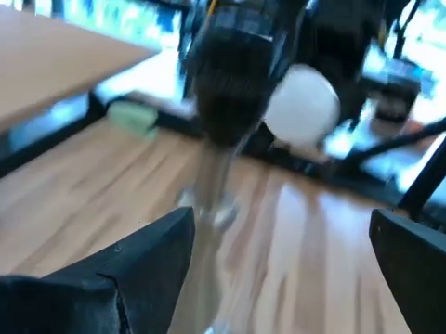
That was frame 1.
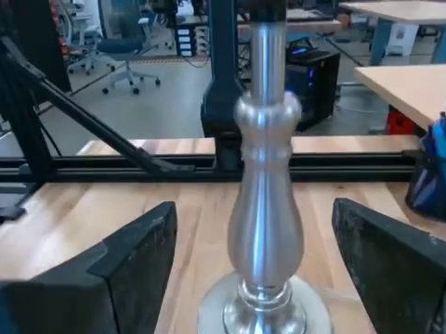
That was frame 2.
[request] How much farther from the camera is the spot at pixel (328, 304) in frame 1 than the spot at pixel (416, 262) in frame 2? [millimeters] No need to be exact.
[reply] 364 mm.
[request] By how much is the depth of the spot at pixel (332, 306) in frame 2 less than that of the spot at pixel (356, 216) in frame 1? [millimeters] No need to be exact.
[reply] 310 mm.
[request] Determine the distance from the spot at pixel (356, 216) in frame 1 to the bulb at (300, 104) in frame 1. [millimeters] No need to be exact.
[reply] 426 mm.
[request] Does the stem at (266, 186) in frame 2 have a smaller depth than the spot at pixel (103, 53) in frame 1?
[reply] Yes.
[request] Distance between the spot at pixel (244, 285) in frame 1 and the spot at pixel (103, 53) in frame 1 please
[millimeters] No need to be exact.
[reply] 754 mm.
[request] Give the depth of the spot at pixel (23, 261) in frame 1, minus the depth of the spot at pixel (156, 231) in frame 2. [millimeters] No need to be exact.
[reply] 325 mm.
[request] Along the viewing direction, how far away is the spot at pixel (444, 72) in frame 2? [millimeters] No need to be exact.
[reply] 806 mm.
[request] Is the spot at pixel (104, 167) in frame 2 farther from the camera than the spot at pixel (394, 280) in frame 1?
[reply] Yes.
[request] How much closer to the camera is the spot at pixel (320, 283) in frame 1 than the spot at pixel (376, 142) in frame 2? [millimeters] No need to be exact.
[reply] 157 mm.
